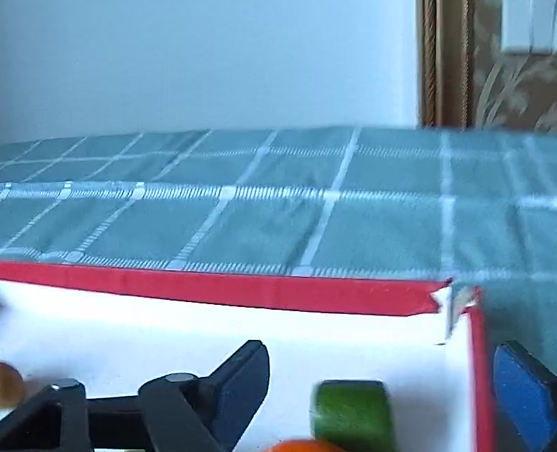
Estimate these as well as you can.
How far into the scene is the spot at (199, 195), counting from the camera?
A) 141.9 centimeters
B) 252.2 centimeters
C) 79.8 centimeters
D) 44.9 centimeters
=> D
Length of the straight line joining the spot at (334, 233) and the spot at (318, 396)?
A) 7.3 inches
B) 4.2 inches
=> A
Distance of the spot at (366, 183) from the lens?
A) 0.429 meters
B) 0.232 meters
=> A
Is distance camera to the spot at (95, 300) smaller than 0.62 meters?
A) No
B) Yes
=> B
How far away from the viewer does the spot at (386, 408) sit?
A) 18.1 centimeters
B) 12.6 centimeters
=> A
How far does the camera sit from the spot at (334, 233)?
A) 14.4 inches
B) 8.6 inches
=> A
